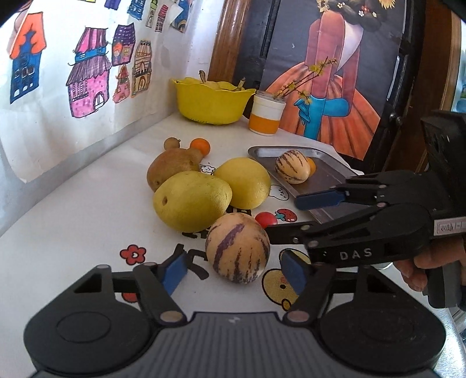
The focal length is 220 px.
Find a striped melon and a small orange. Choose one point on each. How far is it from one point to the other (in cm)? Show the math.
Striped melon: pixel (236, 243), depth ≈ 14.1 cm
Small orange: pixel (199, 143), depth ≈ 32.3 cm
Gap across the image ≈ 13.0 cm
Depth gap = 32.3 - 14.1 = 18.2 cm
Straight-line distance = sqrt(gap across the image^2 + depth gap^2) = sqrt(13.0^2 + 18.2^2) = 22.4 cm
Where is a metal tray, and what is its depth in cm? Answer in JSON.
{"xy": [331, 172], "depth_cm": 39.6}
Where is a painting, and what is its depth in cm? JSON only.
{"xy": [88, 79], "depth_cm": 17.6}
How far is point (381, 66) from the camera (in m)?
0.66
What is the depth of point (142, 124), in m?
0.38
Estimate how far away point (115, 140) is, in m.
0.29
